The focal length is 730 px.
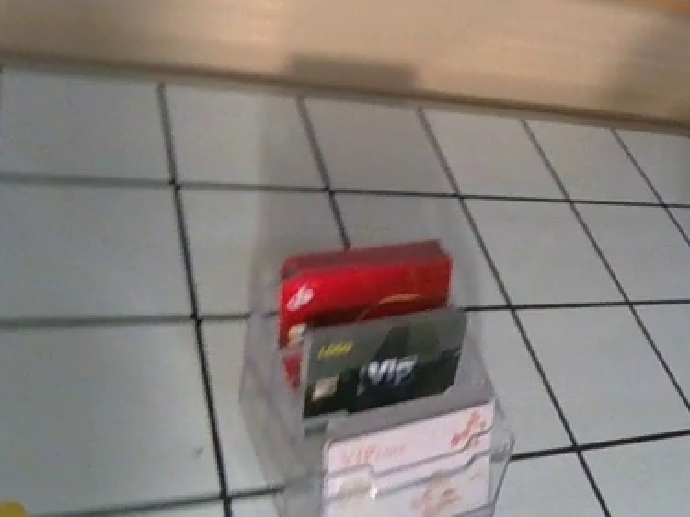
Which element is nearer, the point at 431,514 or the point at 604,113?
the point at 431,514

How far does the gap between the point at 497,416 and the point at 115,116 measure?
0.304m

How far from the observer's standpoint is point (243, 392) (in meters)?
0.359

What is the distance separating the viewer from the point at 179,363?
1.206 ft

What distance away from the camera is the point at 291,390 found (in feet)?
1.053

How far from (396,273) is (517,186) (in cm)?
24.3

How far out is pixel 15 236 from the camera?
15.36 inches

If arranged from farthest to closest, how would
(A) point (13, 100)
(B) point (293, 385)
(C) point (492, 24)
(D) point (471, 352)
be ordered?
1. (C) point (492, 24)
2. (A) point (13, 100)
3. (D) point (471, 352)
4. (B) point (293, 385)

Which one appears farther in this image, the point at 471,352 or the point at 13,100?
the point at 13,100

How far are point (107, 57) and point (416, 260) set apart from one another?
300mm

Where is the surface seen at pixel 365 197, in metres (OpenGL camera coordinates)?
(0.014, 0.040, -0.491)

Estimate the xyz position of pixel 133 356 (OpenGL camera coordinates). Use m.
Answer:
(-0.104, -0.048, -0.363)

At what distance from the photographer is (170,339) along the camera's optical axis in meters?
0.375

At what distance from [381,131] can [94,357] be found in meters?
0.280

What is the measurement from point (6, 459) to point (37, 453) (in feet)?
0.040

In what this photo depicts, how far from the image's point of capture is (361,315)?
34.1 cm

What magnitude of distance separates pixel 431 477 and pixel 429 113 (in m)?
0.337

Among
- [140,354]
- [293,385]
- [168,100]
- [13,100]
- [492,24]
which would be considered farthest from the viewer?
[492,24]

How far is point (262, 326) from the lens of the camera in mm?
363

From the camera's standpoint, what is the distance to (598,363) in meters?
0.453

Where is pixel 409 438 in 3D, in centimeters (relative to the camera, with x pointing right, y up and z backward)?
(2.8, -7.9, -31.7)

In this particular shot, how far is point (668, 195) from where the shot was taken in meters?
0.610

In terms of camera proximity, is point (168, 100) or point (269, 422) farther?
point (168, 100)
